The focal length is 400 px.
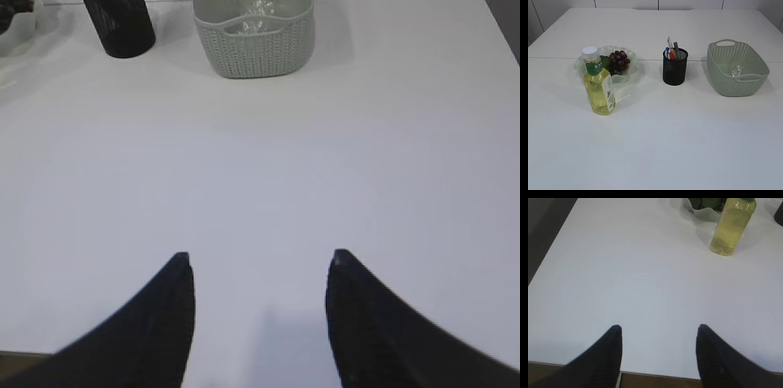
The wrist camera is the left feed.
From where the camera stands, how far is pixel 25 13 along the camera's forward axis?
585 millimetres

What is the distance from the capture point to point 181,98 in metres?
0.528

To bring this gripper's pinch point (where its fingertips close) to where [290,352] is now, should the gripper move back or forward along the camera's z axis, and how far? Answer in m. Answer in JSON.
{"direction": "forward", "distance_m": 0.208}

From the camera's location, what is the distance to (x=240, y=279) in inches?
14.55

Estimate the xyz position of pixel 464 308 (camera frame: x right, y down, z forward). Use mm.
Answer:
(171, 110, 340)

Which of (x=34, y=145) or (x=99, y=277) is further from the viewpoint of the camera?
(x=34, y=145)

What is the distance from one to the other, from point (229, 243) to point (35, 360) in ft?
0.625

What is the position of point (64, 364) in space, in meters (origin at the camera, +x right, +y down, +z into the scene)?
(-0.032, 0.031, 0.066)

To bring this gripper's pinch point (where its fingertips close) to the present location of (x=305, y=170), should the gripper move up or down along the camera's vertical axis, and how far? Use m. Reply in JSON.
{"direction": "up", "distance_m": 0.035}

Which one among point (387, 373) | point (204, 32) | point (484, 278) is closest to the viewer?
point (387, 373)

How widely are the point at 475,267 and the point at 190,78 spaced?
41.1cm

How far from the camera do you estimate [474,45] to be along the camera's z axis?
0.547 metres

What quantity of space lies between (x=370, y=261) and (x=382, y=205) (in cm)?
6.5

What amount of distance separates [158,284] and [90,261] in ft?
1.093

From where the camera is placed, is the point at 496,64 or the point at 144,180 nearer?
the point at 144,180

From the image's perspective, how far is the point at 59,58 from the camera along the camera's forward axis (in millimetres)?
601

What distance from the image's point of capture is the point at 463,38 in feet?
1.831

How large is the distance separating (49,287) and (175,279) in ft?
1.119

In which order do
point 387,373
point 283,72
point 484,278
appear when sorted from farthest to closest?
point 283,72, point 484,278, point 387,373

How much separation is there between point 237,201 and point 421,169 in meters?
0.200

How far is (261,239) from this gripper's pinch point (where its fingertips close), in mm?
274

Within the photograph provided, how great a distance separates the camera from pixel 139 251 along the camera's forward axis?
39.5cm

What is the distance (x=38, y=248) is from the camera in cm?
40.5

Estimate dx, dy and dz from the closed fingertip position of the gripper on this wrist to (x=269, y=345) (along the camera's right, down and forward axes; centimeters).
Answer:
(0.7, 11.4, 21.2)

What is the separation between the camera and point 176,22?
640 millimetres

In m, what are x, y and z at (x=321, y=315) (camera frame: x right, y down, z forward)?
(0.051, 0.118, 0.345)
